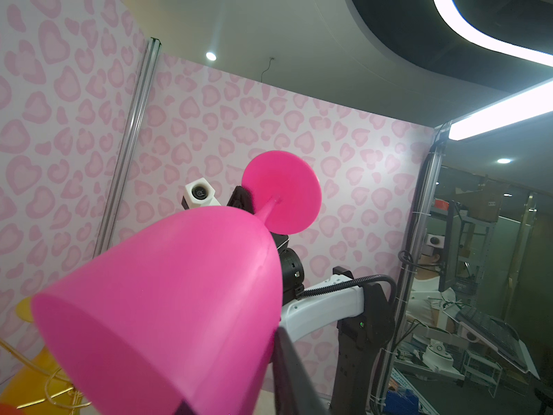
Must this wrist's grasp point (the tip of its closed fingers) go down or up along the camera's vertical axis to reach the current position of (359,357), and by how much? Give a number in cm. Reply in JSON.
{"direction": "down", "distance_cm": 19.5}

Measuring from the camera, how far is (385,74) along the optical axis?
2.38m

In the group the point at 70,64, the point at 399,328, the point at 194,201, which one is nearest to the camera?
the point at 194,201

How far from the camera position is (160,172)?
2.521 feet

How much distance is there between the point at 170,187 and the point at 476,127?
92.3 centimetres

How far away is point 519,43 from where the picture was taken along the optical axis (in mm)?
1839

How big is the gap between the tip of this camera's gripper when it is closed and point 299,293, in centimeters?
28.1

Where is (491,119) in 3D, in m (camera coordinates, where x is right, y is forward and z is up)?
(0.539, 0.660, 0.208)

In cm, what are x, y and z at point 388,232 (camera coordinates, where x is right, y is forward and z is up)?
(38.5, 86.5, -8.3)

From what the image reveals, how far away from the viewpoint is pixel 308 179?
0.627ft

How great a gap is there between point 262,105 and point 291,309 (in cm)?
67.5

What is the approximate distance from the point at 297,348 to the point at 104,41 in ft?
3.44

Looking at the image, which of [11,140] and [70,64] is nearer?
[11,140]

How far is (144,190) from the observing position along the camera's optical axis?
760 mm

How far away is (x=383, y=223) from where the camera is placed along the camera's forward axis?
865mm

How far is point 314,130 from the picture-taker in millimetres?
850

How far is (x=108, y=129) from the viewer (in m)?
0.65

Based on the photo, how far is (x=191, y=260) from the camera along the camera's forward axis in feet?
0.24

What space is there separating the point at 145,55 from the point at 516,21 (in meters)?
2.40

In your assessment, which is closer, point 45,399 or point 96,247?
point 45,399

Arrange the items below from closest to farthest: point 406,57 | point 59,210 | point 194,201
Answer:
point 194,201
point 59,210
point 406,57

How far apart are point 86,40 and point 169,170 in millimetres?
378

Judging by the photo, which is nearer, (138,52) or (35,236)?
(35,236)

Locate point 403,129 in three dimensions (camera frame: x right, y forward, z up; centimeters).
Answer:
(43.8, 87.5, 25.7)

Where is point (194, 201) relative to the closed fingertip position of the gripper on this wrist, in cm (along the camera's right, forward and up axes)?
(-9.6, 20.0, 5.9)

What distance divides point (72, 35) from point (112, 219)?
48.8 cm

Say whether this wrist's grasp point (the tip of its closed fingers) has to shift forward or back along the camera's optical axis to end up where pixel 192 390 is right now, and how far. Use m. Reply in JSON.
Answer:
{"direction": "back", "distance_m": 0.040}
